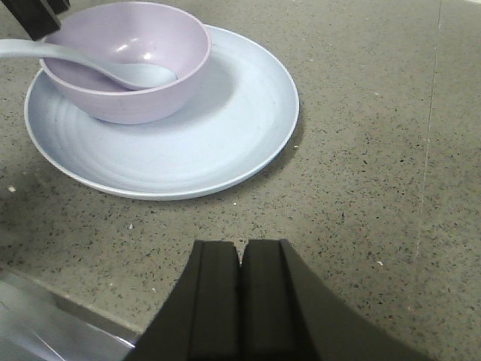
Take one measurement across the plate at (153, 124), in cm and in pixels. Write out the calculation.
Actual size ~ 20.8 cm
Edges: (42, 154), (295, 87)
Size in the image = sqrt((295 - 42)**2 + (154 - 87)**2) = 262 px
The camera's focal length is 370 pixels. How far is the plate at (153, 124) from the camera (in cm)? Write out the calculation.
Distance from the camera = focal length * actual size / size in the image = 370 * 20.8 / 262 = 29.4 cm
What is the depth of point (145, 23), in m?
0.350
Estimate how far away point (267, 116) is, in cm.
33.5
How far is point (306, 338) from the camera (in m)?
0.069
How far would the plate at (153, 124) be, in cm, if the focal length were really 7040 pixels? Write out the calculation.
Distance from the camera = focal length * actual size / size in the image = 7040 * 20.8 / 262 = 558.9 cm
